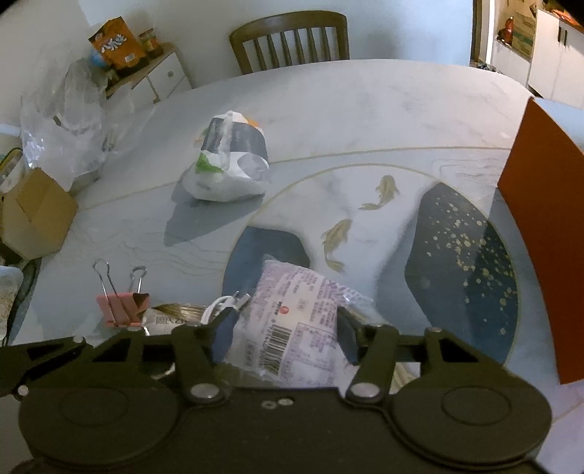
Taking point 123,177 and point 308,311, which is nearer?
point 308,311

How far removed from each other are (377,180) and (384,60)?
13.67 inches

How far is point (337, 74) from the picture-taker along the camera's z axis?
15.31 inches

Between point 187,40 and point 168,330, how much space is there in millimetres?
1192

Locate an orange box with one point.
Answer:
[544, 233]

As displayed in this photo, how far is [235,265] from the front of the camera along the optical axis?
0.23 metres

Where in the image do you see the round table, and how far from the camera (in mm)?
(365,109), 314 mm

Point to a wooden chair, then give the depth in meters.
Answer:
(292, 22), 0.768 meters

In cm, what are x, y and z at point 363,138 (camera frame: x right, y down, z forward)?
(8.9, -12.6, 28.3)

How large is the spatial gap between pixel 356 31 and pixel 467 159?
96.5cm

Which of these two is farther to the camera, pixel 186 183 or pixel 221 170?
pixel 186 183

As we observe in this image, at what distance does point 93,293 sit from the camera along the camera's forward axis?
0.816ft

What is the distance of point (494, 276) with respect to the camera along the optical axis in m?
0.17

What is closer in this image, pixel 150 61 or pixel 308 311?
pixel 308 311

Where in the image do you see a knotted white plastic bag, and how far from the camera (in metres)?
(228, 164), 0.239 metres

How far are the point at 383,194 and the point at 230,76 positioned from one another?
109.5 centimetres

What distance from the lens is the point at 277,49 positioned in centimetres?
89.0

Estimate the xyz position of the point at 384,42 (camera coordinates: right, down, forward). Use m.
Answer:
(0.412, -0.857, 0.830)

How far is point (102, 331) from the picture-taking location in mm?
220

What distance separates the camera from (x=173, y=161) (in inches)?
13.36

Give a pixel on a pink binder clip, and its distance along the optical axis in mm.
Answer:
(122,308), 205 mm

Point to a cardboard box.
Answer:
[37, 215]

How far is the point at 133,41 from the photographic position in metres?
0.66
